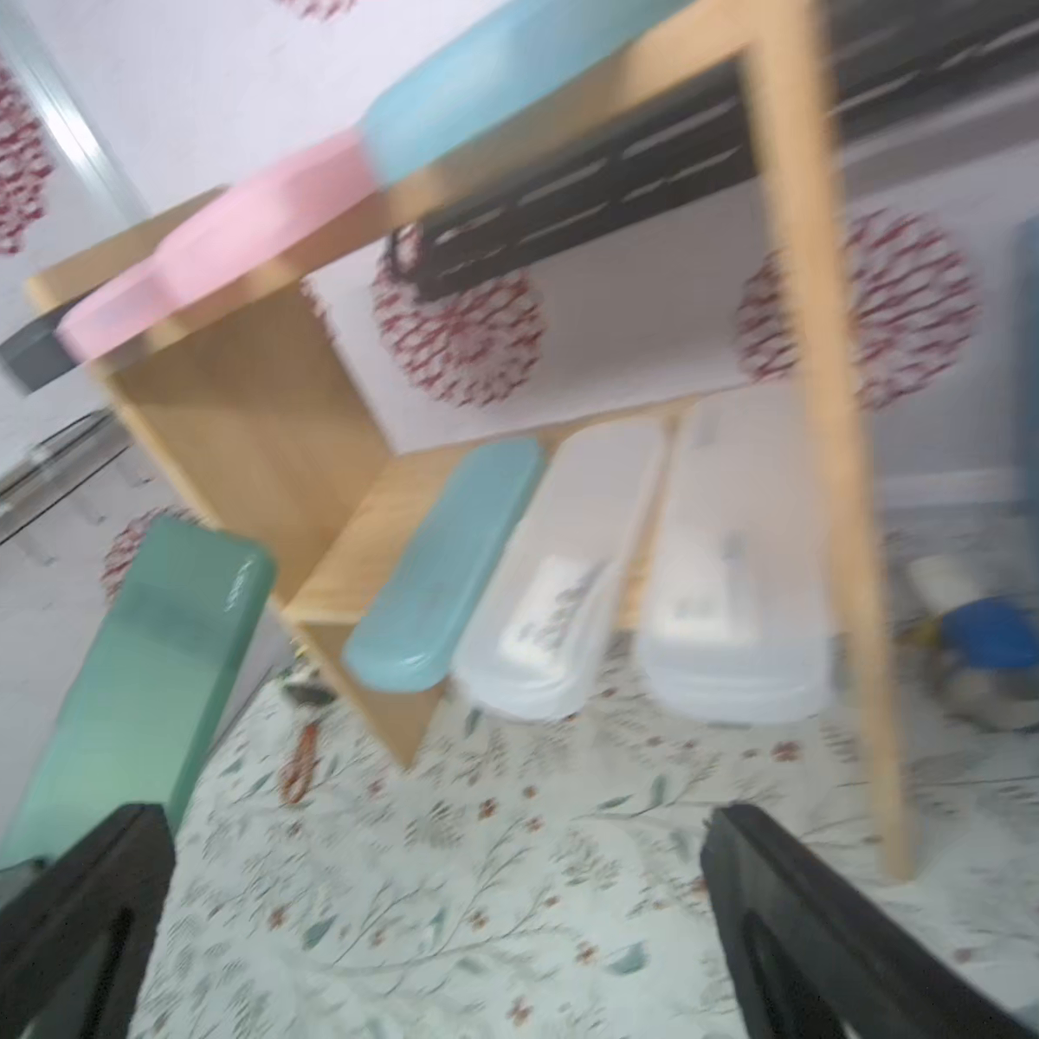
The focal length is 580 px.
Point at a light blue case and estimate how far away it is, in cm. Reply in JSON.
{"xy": [406, 636], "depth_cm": 34.2}
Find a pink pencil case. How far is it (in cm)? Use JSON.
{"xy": [262, 218], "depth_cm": 18.0}
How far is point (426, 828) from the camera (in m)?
0.513
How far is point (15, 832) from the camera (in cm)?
28.1
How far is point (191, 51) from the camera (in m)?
0.612
